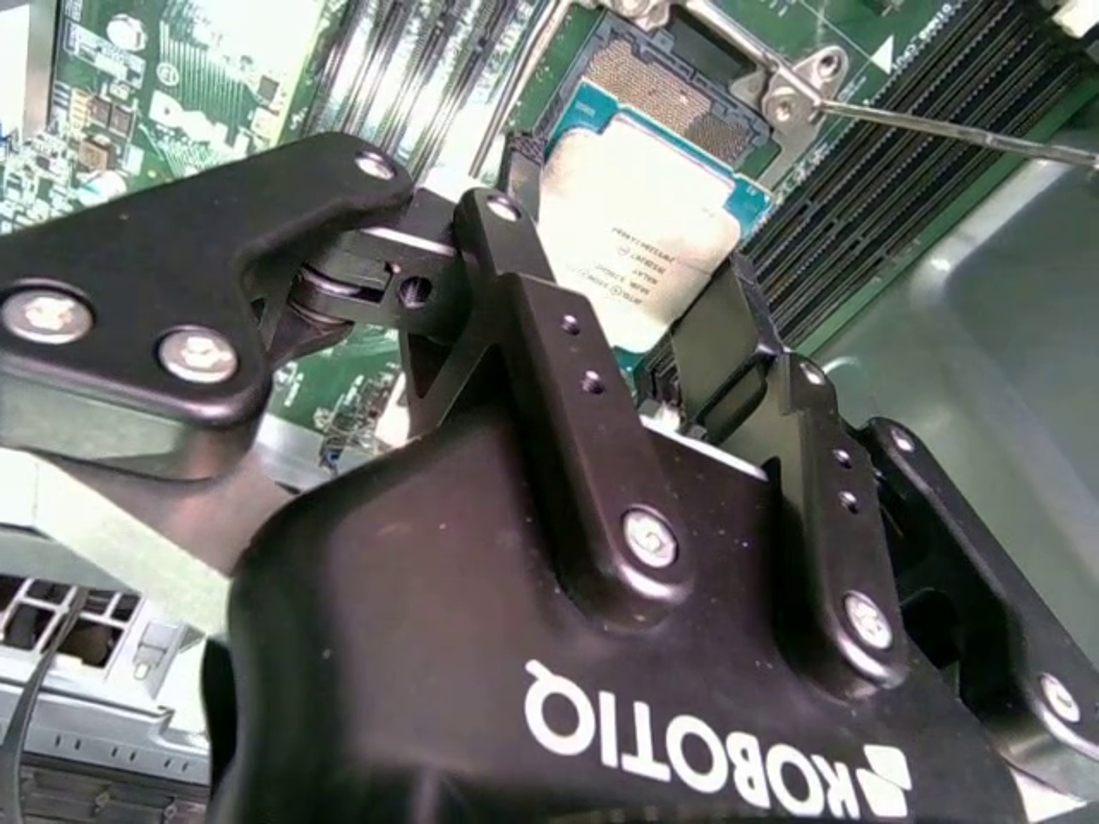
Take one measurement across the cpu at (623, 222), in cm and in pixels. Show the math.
True size: about 3.9 cm
Endpoints: (545, 169), (707, 279)
Size in the image = sqrt((707 - 545)^2 + (279 - 169)^2) = 196 px
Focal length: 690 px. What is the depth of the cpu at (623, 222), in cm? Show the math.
Distance from the camera = focal length * true size / size in the image = 690 * 3.9 / 196 = 13.7 cm
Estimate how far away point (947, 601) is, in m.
0.09
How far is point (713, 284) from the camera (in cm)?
13.7
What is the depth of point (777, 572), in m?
0.08
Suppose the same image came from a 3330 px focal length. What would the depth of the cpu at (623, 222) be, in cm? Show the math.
Distance from the camera = focal length * true size / size in the image = 3330 * 3.9 / 196 = 66.3 cm
